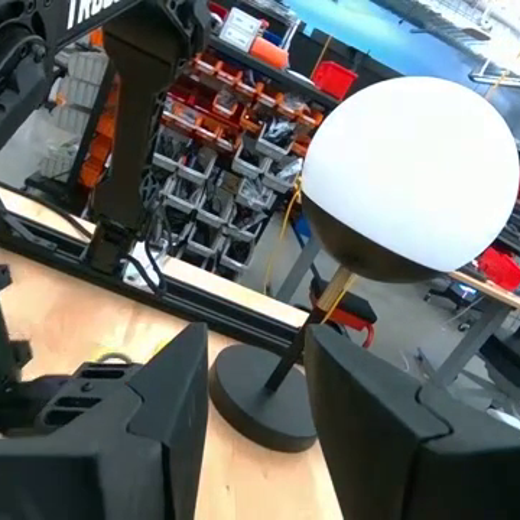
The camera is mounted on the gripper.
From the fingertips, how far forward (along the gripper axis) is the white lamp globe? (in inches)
About 12.0 in.

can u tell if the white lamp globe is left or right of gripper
Right, that's it.

